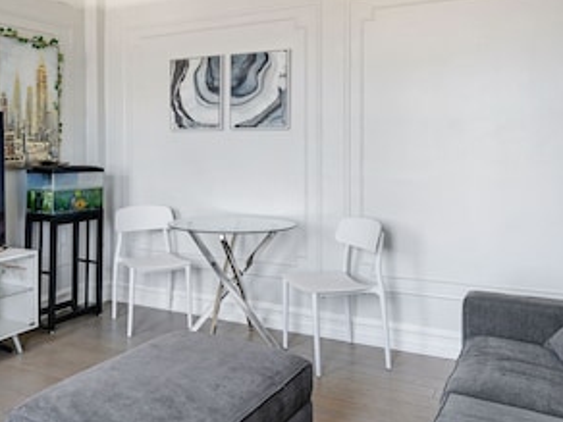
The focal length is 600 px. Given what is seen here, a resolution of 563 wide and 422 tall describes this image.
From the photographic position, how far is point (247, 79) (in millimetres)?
4084

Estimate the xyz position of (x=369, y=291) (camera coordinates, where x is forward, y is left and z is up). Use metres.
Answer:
(3.55, -0.47, -0.44)

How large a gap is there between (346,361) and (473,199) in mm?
1179

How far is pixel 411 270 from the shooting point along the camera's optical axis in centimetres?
382

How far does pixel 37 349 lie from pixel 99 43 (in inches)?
92.0

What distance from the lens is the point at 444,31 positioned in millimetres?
3620

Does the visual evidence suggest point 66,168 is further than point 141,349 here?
Yes

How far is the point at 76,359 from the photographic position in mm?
3415

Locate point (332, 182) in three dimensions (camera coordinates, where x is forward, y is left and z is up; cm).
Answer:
(394, -31, 19)

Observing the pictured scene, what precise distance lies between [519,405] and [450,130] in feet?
6.37

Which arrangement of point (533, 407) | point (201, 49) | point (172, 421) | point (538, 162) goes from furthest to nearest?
point (201, 49) > point (538, 162) > point (533, 407) > point (172, 421)

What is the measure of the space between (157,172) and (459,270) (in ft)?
7.07

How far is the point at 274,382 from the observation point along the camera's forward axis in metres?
2.08

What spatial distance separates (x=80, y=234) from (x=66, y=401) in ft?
8.88

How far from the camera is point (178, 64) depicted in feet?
14.0

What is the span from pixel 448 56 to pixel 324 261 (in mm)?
1453

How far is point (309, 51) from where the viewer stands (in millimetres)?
3912

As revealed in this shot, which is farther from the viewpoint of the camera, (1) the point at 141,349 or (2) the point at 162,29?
(2) the point at 162,29

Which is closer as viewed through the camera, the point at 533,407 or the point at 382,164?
the point at 533,407

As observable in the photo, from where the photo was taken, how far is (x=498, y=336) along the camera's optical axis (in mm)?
2666

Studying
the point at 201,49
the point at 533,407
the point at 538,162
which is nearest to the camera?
the point at 533,407

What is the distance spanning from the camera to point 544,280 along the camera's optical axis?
359cm

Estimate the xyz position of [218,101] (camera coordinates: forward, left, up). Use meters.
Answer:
(4.18, 0.45, 0.78)
